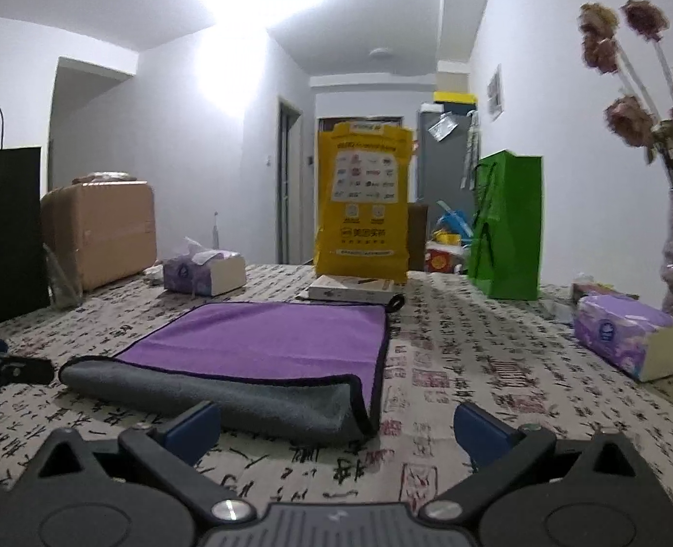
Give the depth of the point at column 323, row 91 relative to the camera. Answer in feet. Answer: 15.2 ft
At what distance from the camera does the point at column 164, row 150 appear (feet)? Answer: 9.7 ft
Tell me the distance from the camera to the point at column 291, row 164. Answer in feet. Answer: 13.9 ft
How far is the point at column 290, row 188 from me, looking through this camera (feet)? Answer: 13.9 ft
